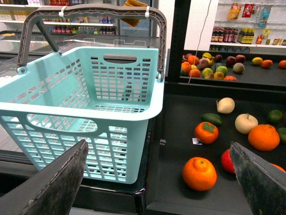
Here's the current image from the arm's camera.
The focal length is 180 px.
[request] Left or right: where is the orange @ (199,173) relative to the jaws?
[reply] right
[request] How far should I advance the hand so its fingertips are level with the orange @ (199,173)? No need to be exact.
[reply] 0.24 metres
